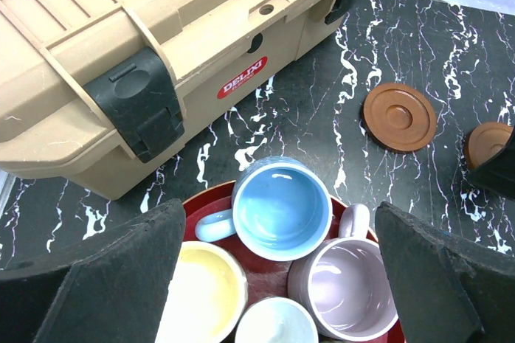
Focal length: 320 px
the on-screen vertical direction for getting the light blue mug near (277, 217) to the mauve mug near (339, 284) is down
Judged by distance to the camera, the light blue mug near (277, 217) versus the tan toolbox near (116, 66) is farther.
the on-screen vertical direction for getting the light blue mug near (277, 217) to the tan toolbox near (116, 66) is up
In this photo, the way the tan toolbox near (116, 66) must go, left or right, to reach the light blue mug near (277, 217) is right.
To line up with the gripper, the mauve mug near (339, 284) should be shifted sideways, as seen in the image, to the left.
